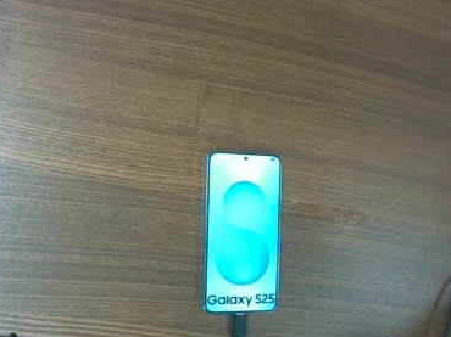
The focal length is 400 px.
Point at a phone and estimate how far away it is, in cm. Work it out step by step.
Location: (244, 174)
Edges: (240, 311), (245, 153)
Apparent span = √((245 - 240)² + (311 - 153)²) = 158 px
True span ≈ 14.4 cm
Depth = focal length × true span / apparent span = 400 × 14.4 / 158 = 36.5 cm
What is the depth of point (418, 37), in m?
0.406
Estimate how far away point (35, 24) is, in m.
0.320
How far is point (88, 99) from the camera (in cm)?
33.1
